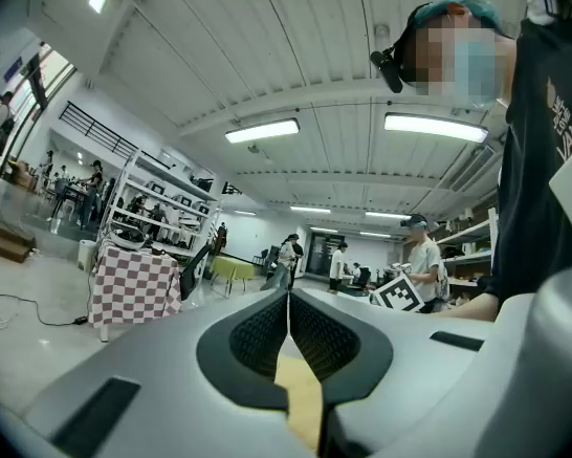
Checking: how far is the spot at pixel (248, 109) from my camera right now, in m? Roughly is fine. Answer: 1.77 metres
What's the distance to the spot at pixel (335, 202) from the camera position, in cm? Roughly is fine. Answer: 487 centimetres
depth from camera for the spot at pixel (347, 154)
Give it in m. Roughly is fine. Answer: 2.56 metres
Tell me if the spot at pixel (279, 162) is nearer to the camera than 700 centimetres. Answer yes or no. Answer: Yes
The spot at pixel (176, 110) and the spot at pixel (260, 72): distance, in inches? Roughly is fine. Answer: 74 inches
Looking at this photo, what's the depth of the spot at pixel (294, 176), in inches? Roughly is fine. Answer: 143 inches
